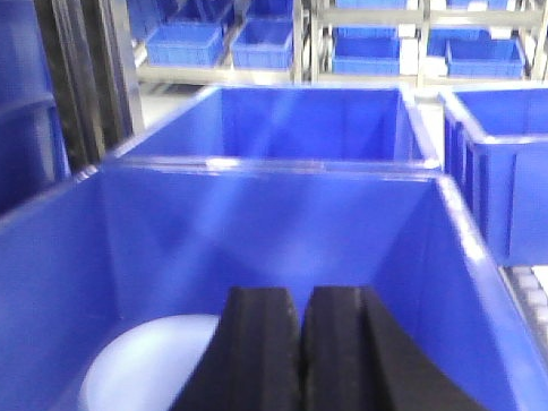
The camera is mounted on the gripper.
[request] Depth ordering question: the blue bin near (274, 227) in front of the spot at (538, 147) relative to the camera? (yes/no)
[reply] Yes.
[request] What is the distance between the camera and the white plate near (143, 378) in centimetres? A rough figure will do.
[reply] The white plate near (143, 378) appears at a camera distance of 42 cm.
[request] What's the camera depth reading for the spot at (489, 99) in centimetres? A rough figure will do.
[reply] The estimated depth of the spot at (489, 99) from the camera is 97 cm.
